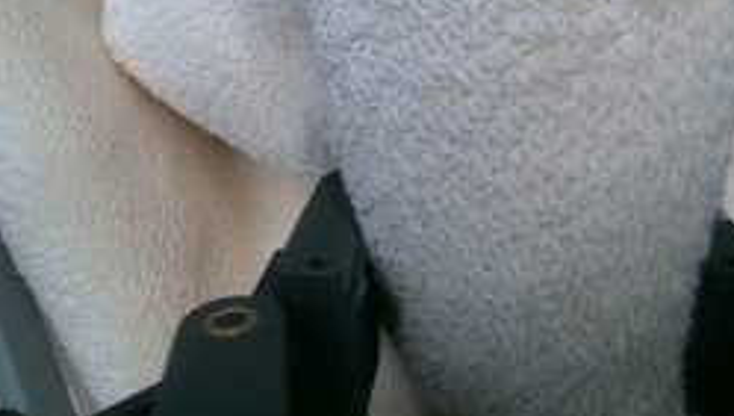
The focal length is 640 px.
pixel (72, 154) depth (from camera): 0.124 meters
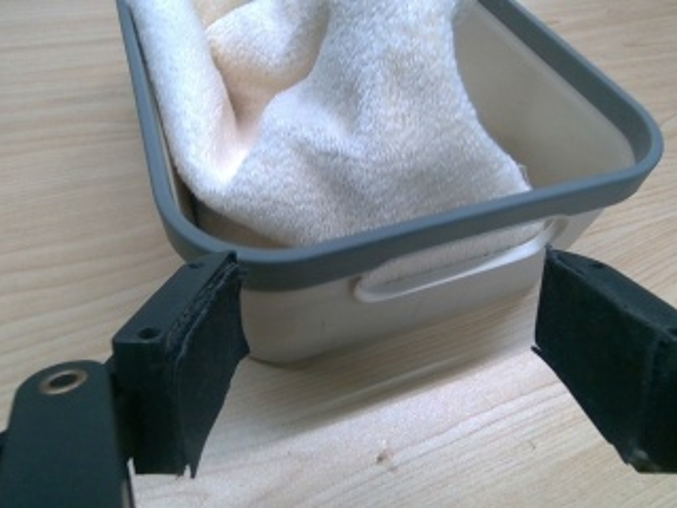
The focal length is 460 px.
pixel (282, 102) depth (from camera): 0.177 meters
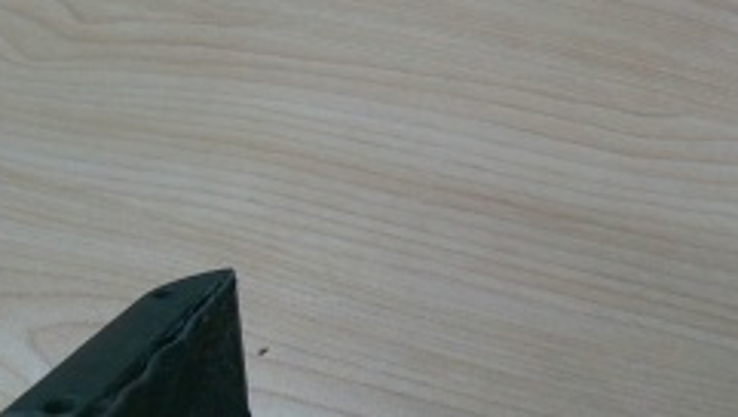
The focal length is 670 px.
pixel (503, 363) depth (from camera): 0.148 meters
